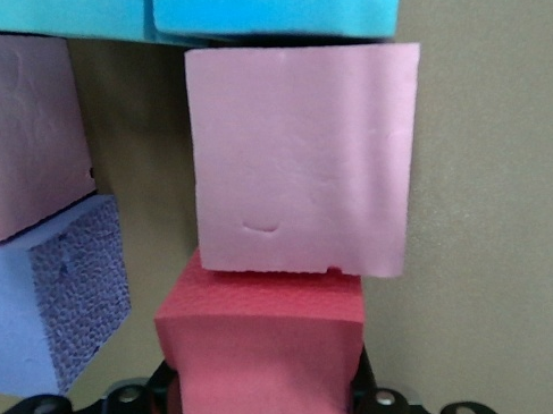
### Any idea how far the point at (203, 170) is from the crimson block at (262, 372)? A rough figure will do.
6 centimeters.

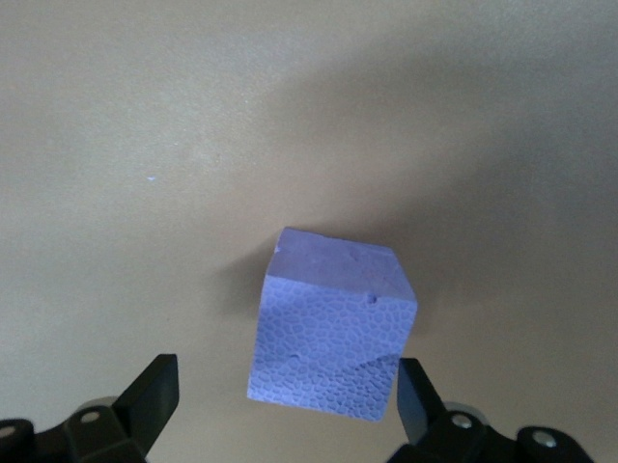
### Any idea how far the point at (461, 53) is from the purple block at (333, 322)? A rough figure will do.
13 centimeters.

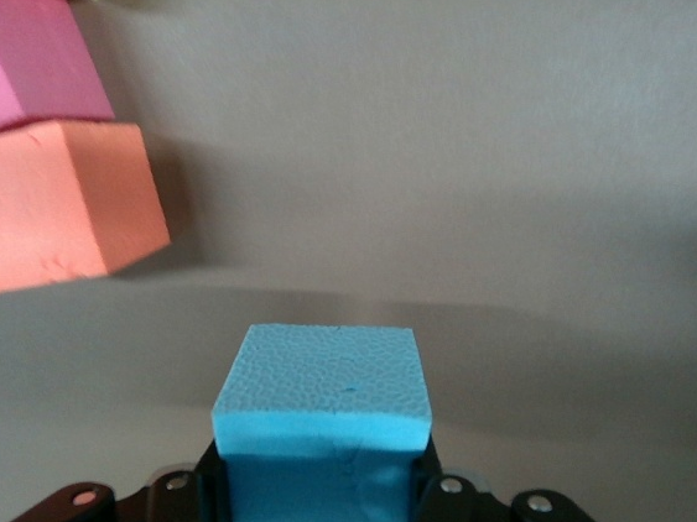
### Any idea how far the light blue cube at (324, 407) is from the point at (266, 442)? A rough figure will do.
2 centimeters.

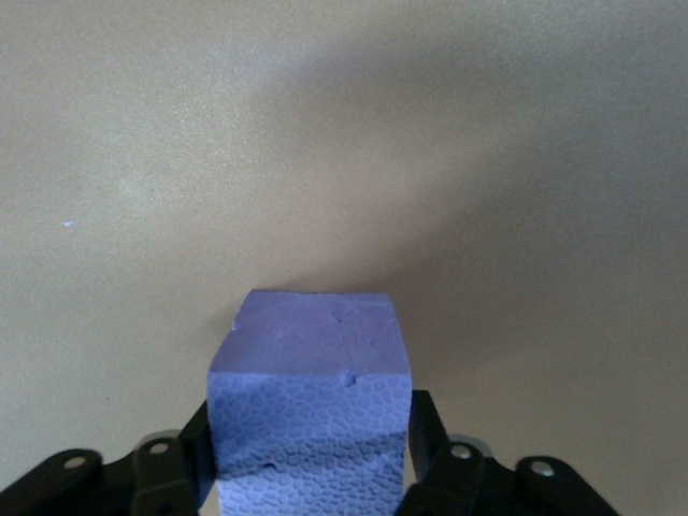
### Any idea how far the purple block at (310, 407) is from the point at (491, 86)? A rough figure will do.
12 centimeters.

